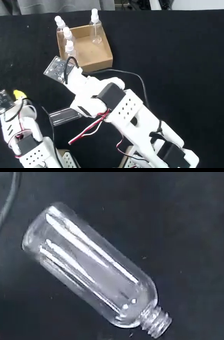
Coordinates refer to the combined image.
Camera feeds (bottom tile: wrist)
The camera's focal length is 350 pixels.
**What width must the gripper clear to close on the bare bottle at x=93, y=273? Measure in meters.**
0.044 meters.

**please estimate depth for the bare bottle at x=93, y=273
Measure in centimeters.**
24.5 centimeters.

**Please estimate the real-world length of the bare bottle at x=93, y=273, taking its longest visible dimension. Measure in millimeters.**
122 millimeters.

